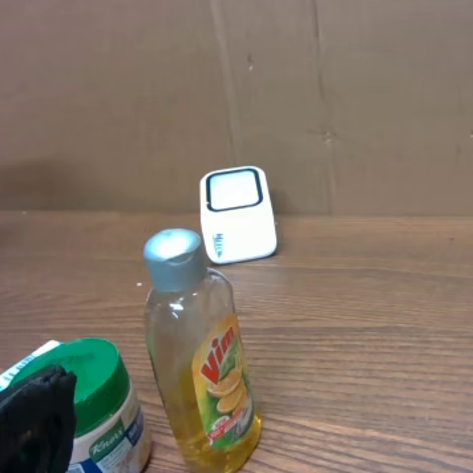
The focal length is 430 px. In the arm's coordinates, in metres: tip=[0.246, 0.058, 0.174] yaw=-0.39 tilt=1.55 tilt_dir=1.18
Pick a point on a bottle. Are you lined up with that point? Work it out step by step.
Bottle: at (194, 346)
Where the gripper would land if it went straight down: below the image
Offset right in the image ≈ -0.069 m
Offset up in the image ≈ 0.117 m
Image right, in the arm's axes = (cos(yaw), sin(yaw)) = (cos(-0.39), sin(-0.39)) = (0.925, -0.380)
Image up, in the arm's axes = (-sin(yaw), cos(yaw)) = (0.380, 0.925)
Move = offset right * image right + offset up * image up = -0.069 * (0.925, -0.380) + 0.117 * (0.380, 0.925) = (-0.019, 0.134) m
Target = tip + move = (0.246, 0.058) + (-0.019, 0.134) = (0.227, 0.192) m
Distance to move = sqrt((-0.019)^2 + 0.134^2) = 0.135 m
Lined up (within 0.02 m)? 0.135 >= 0.02, so no
